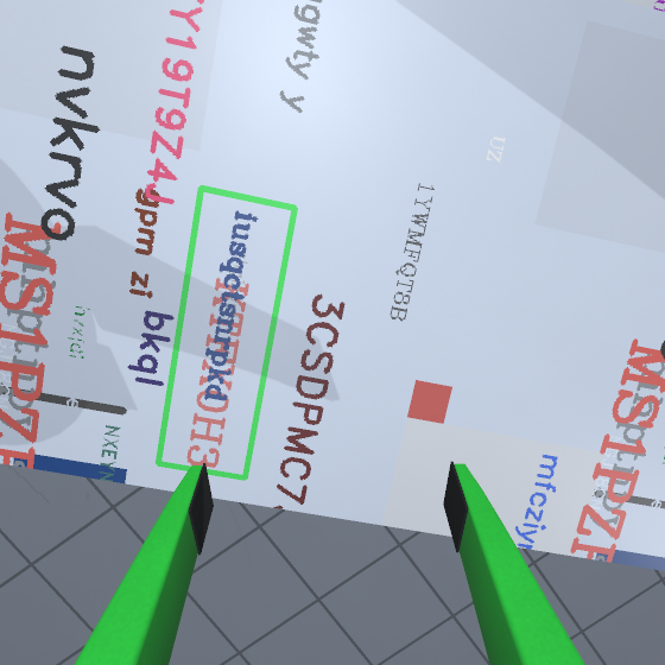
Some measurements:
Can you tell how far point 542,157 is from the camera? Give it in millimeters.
Maybe 132mm.

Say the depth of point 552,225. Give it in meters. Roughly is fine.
I'd say 0.14m.

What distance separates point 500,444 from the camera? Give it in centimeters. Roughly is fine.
The depth is 15cm.

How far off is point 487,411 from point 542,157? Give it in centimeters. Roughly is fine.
I'd say 8cm.

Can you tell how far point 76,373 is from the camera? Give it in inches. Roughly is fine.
It's 5in away.

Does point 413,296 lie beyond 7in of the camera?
nope

